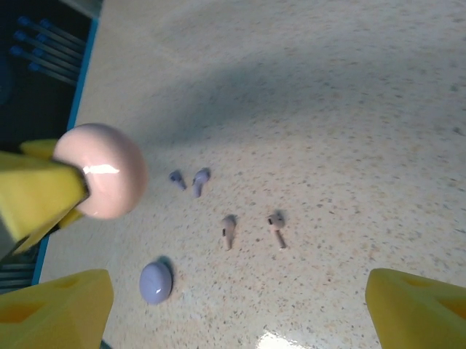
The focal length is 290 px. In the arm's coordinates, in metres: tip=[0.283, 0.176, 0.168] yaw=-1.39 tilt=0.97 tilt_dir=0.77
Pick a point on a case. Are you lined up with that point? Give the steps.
Case: pixel (99, 179)
Spot straight below the gripper: (371, 271)
Error right in the picture ~ -0.065 m
Error up in the picture ~ 0.043 m
Picture right, in the arm's axes = (cos(yaw), sin(yaw)) = (cos(-1.39), sin(-1.39)) = (0.180, -0.984)
Picture up, in the arm's axes = (-sin(yaw), cos(yaw)) = (0.984, 0.180)
Move = error right * picture right + error up * picture up = -0.065 * (0.180, -0.984) + 0.043 * (0.984, 0.180) = (0.031, 0.072) m
Target = tip + move = (0.283, 0.176) + (0.031, 0.072) = (0.314, 0.248) m
Distance to move = sqrt(0.031**2 + 0.072**2) = 0.078 m
Lined up (within 0.02 m)? 0.078 >= 0.02, so no
